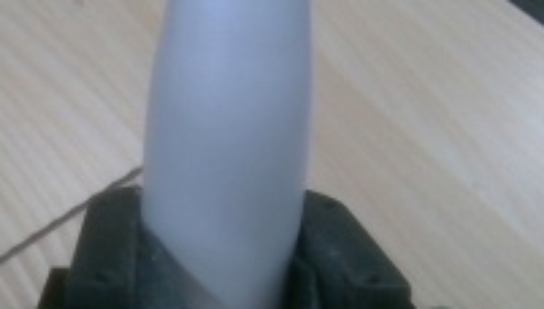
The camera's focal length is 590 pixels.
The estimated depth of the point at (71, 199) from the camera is 26.9 cm.
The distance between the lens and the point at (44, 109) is 29.4 cm.
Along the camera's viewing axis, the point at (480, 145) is 32.6 cm out.
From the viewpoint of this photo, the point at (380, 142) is 31.7 cm away.
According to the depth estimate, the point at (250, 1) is 7.6 cm from the camera.
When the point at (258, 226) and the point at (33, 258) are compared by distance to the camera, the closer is the point at (258, 226).
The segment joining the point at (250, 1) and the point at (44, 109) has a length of 24.6 cm.
